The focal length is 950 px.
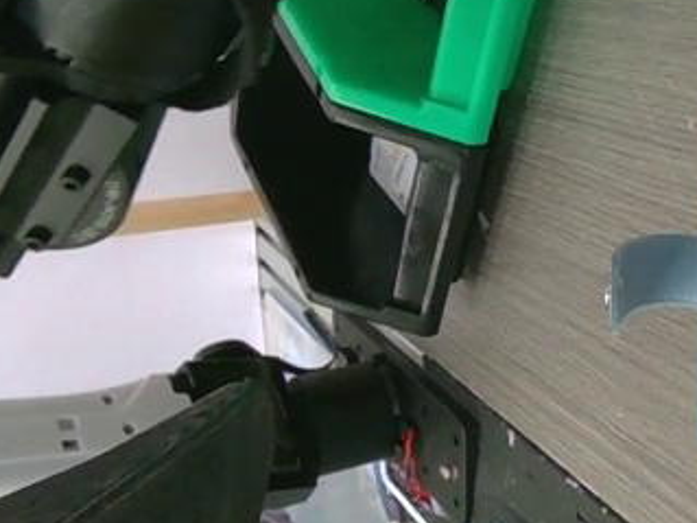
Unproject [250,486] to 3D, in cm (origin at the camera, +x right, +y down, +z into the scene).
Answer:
(-1.4, 3.3, 14.4)

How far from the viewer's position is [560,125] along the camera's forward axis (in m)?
0.39

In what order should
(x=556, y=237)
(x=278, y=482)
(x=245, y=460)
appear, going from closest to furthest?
(x=245, y=460) → (x=556, y=237) → (x=278, y=482)

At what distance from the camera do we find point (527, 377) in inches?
17.65

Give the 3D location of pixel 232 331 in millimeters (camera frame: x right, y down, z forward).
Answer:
(-100, 64, 900)

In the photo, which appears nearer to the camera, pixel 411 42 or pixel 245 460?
pixel 245 460

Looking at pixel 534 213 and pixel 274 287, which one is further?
pixel 274 287

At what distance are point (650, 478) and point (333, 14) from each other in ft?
0.83

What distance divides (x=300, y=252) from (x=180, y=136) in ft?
1.14

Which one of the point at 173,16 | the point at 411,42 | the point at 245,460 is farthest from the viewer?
the point at 411,42

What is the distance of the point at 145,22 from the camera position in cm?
19.8

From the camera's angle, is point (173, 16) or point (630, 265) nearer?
point (173, 16)

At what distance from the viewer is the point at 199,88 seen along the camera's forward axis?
22.4 cm

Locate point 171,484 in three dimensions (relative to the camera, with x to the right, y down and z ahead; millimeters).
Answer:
(-20, 26, 116)

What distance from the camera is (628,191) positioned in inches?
13.87

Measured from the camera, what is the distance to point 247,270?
2.921 ft

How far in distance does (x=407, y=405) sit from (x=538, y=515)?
0.14m

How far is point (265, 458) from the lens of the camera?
0.505ft

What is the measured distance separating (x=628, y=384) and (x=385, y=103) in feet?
0.51

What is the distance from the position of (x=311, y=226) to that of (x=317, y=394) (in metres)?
0.11

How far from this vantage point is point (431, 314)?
0.47 m

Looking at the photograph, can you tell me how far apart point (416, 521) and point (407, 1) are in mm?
333

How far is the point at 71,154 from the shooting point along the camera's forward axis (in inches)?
9.10
